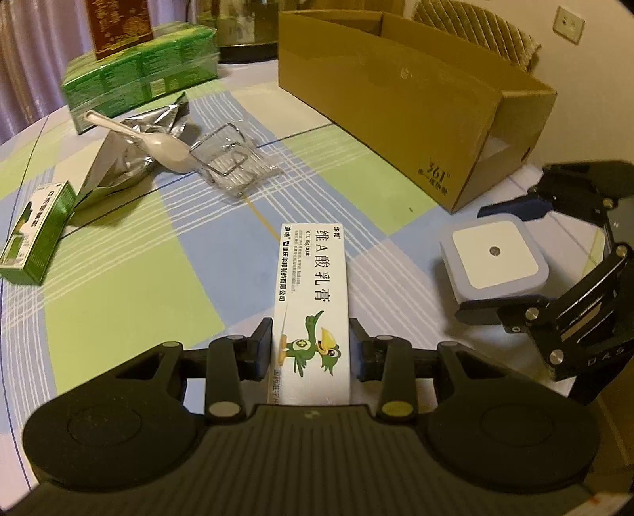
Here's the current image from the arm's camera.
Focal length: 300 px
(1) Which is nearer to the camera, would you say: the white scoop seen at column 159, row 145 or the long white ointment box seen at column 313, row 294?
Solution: the long white ointment box
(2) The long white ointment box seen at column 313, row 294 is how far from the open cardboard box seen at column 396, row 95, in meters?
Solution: 0.203 meters
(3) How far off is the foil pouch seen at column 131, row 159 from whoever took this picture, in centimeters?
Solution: 23.4 centimeters
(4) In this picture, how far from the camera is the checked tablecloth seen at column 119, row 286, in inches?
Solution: 7.5 inches
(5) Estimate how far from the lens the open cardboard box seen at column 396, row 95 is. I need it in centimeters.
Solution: 23.8 centimeters
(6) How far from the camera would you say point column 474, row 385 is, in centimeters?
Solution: 6.4 centimeters
